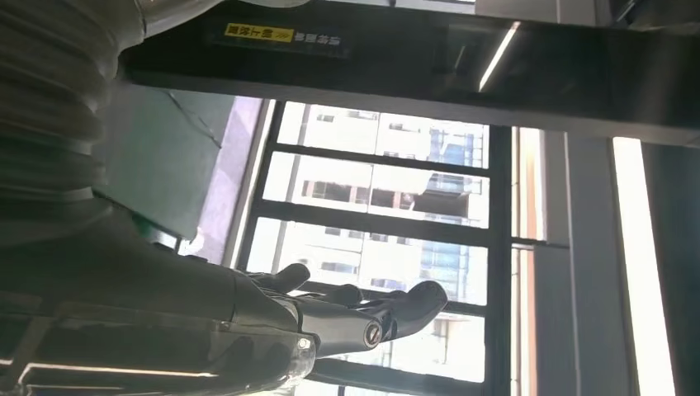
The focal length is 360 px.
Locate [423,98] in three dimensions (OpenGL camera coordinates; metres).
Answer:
(0.087, 0.123, -0.417)

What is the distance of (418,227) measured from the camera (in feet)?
8.77

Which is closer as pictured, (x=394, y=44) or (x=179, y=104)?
(x=394, y=44)

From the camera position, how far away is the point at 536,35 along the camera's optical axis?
430 mm

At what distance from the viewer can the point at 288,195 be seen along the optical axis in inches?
111.52

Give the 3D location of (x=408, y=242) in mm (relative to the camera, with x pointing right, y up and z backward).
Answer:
(442, -293, -2651)

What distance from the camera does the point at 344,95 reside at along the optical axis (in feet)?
1.41

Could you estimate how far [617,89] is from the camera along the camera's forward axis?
40.8 centimetres

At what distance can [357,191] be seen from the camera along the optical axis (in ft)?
9.21

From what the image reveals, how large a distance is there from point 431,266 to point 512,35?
2.28 metres

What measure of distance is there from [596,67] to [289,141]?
2.70 meters

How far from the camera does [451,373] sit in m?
2.23

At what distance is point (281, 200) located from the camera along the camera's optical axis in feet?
9.29

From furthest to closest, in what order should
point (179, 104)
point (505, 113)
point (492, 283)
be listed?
point (492, 283) > point (179, 104) > point (505, 113)

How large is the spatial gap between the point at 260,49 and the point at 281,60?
0.03 metres

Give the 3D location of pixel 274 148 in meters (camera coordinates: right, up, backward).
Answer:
(-0.624, 0.459, -2.984)

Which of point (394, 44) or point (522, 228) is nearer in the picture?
point (394, 44)

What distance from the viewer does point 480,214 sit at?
263.9 cm

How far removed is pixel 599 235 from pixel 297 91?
7.915 ft

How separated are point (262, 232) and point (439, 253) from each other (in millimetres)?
1347

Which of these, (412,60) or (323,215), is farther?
(323,215)

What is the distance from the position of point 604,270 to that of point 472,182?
1015 millimetres

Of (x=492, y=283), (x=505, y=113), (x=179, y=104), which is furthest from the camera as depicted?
(x=492, y=283)
